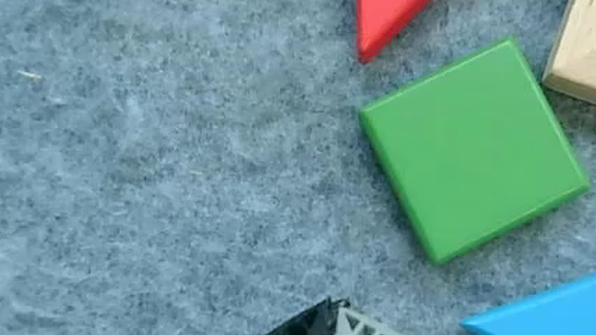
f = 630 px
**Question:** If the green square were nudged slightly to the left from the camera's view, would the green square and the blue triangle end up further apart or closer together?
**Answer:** further apart

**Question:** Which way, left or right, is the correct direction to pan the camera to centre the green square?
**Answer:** right

